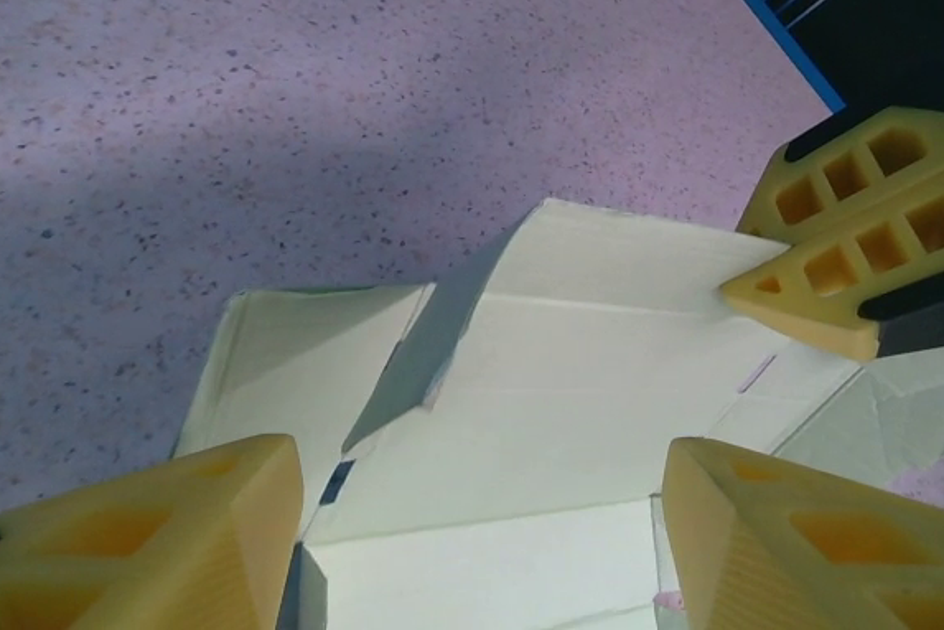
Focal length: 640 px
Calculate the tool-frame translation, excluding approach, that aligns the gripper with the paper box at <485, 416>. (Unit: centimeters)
Move 0.1 centimeters to the right and 5.3 centimeters down.
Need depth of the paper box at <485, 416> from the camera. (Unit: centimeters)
It's roughly 17.8 centimeters from the lens.
